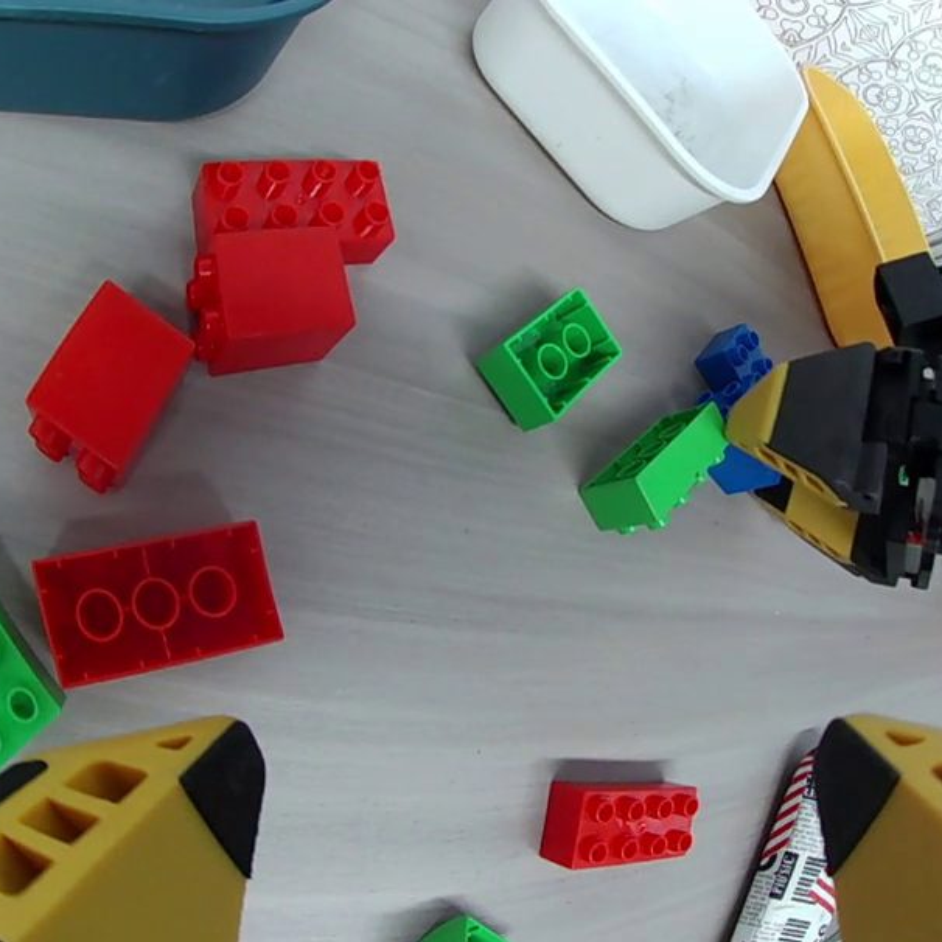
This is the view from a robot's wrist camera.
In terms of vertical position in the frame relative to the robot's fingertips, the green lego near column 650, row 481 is further up.
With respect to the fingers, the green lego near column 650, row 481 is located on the right.
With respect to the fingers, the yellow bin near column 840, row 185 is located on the right.
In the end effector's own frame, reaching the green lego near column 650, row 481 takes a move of 0.047 metres right, 0.031 metres down and 0.146 metres forward.
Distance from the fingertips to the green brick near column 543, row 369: 0.170 metres.
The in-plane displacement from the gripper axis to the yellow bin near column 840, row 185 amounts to 0.216 metres right and 0.076 metres up.
